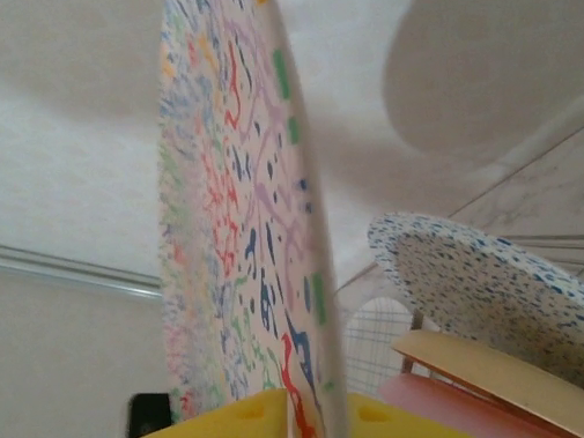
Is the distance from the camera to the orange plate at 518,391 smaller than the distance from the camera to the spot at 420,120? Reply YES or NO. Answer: YES.
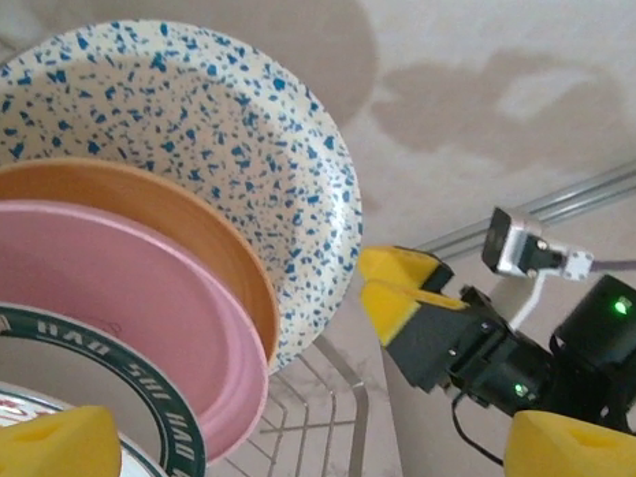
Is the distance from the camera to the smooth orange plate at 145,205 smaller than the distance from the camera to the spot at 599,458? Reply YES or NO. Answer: NO.
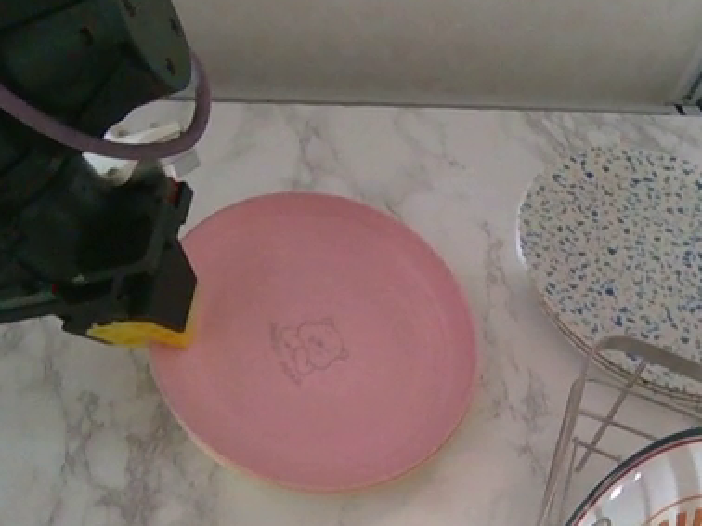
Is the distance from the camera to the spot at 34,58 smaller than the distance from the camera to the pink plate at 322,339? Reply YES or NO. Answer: YES.
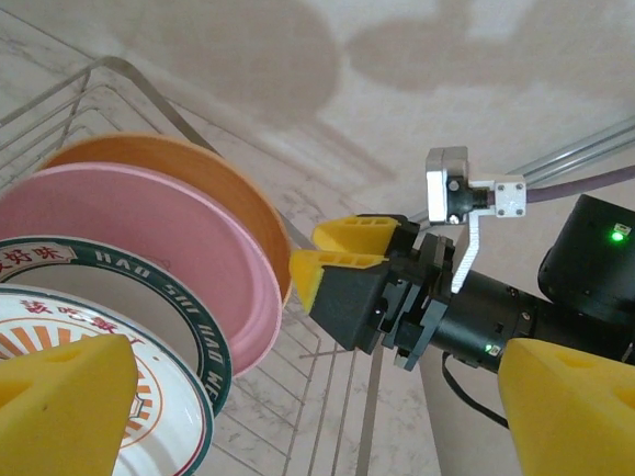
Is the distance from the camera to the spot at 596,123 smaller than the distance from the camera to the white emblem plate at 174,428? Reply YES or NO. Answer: NO.
